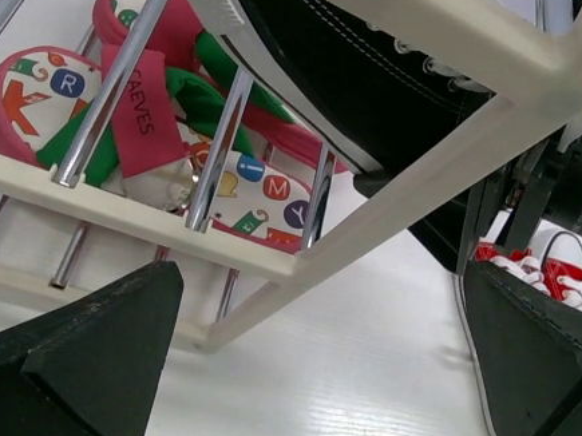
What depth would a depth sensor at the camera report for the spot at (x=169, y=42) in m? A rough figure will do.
0.41 m
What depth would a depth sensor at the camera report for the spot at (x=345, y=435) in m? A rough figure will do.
0.43 m
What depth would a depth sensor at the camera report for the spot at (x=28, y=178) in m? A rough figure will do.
0.22 m
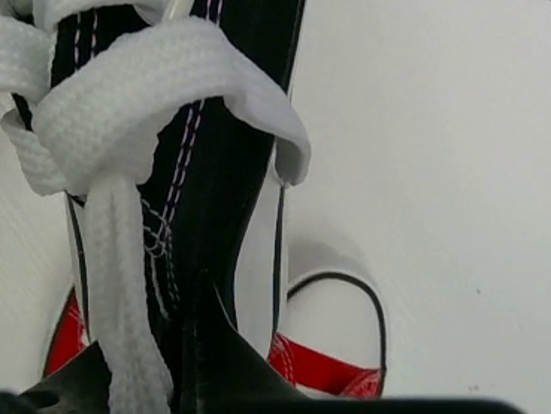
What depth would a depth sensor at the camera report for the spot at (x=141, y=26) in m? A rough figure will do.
0.11 m
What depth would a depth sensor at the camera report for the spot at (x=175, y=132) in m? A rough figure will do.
0.12 m
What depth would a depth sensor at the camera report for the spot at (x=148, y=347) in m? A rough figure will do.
0.09 m
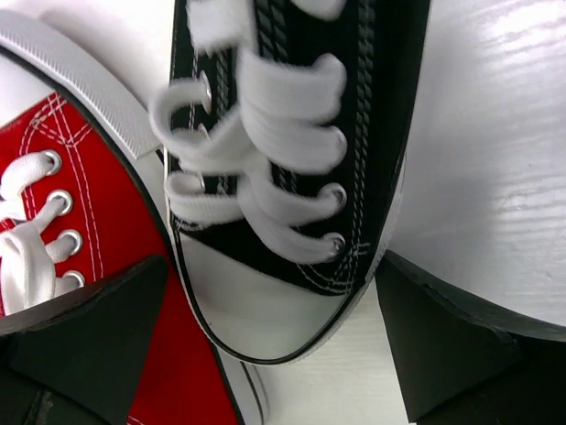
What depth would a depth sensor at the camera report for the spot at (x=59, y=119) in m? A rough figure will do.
0.14 m
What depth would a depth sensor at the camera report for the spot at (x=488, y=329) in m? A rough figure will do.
0.07 m
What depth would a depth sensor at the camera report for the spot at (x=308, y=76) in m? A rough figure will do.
0.08 m
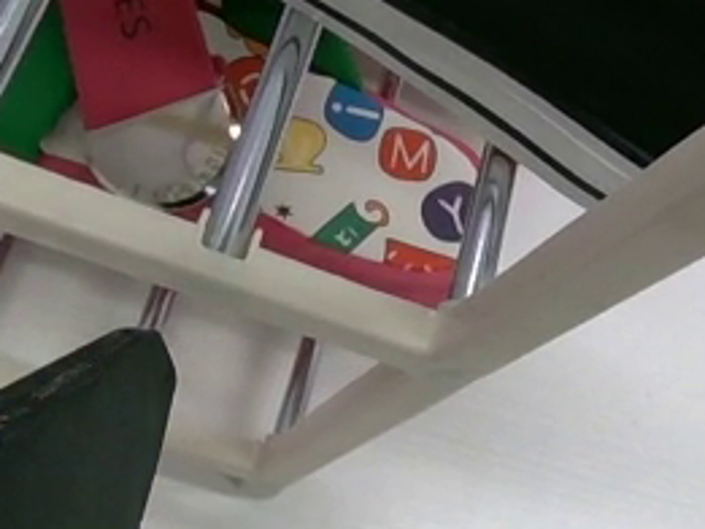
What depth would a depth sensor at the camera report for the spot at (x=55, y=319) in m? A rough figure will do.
0.40 m
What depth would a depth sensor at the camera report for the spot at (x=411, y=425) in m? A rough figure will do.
0.43 m
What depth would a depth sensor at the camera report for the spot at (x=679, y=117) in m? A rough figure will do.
0.22 m
